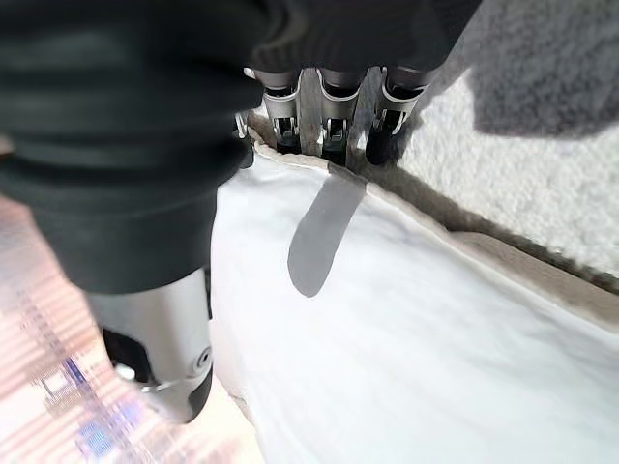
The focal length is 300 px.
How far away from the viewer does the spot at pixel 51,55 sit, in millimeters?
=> The camera is 39 millimeters from the spot at pixel 51,55.
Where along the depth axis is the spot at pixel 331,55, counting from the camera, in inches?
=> Somewhere near 3 inches.
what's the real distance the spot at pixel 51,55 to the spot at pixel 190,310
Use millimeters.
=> approx 53 millimeters
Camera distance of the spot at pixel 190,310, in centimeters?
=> 7 centimeters from the camera.
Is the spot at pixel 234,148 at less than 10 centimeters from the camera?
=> yes
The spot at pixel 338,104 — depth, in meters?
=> Roughly 0.14 meters.
